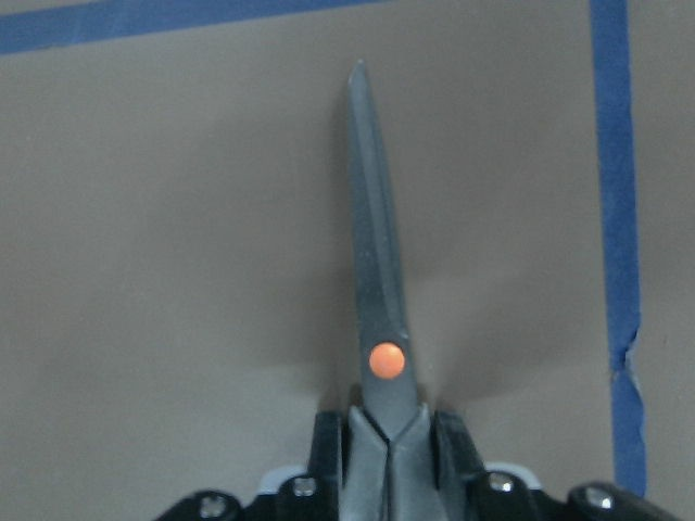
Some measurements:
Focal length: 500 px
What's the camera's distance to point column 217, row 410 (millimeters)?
151 mm.
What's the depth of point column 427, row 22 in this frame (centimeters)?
Its depth is about 13.2 cm.
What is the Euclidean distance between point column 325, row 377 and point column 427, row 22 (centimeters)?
That's roughly 10.2 cm.
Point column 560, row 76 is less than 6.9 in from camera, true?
yes
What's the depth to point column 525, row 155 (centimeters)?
It's 13.7 cm away.
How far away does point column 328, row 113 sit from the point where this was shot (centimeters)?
Approximately 13.6 cm.
